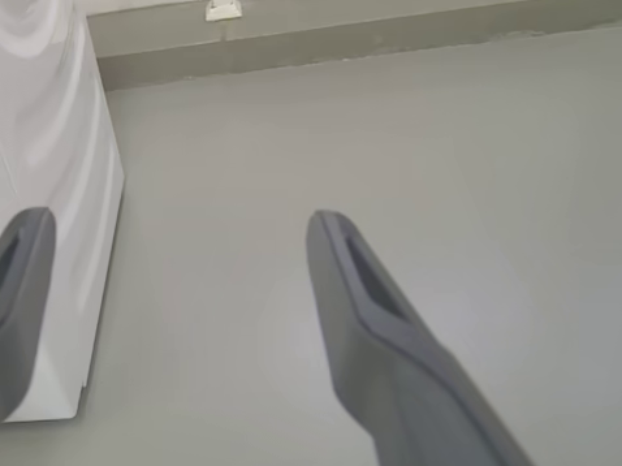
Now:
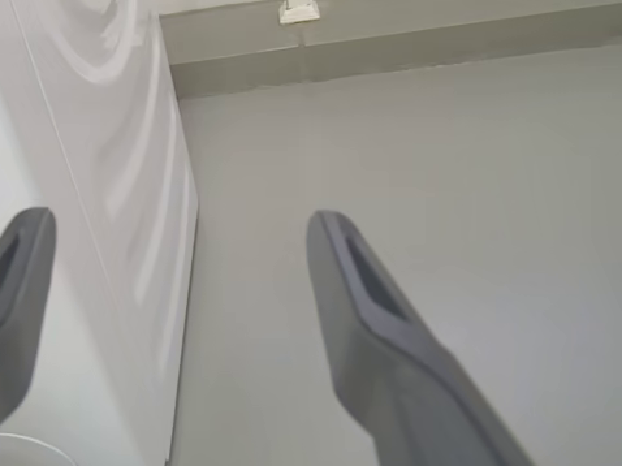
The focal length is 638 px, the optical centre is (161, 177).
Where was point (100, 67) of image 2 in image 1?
[21, 40]
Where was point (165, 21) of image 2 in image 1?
[96, 16]
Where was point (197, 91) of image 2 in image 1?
[127, 83]
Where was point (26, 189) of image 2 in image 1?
out of view
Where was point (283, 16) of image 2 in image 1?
[208, 14]
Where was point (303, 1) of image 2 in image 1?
[227, 1]
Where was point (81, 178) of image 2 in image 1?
[3, 134]
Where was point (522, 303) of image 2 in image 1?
[395, 255]
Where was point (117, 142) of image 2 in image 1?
[39, 108]
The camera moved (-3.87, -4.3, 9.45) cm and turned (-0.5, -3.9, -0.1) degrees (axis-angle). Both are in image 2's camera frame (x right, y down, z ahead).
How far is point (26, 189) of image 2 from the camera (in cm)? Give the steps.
Match in image 1: out of view, so can't triangulate
Depth: about 35.9 cm
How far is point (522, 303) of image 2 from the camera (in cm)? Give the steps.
Match in image 1: (395, 255)
Lens distortion: small
With the camera's turn undone = (395, 255) rotated by (0.5, 3.9, 0.1) degrees = (445, 252)
Disparity in x = 445 - 522 = -77 px
Pixels from centre = 445 - 161 = 284 px
Depth = (focal length * move right - pixels from centre * move ahead) / disparity = (638 * (-3.87) - 284 * 9.45) / (-77) = (-2469.06 - 2683.8) / (-77) = -5152.86 / (-77) = 66.9 cm
